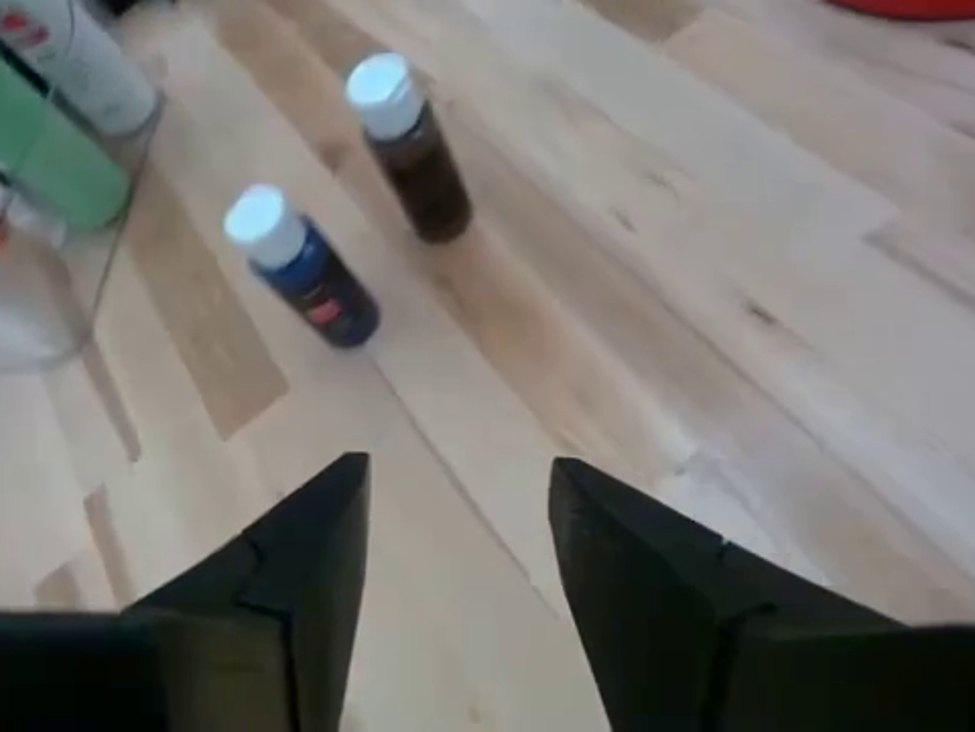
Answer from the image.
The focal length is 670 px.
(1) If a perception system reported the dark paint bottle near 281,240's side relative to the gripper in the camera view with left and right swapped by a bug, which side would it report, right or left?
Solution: right
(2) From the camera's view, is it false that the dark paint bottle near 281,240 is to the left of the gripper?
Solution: no
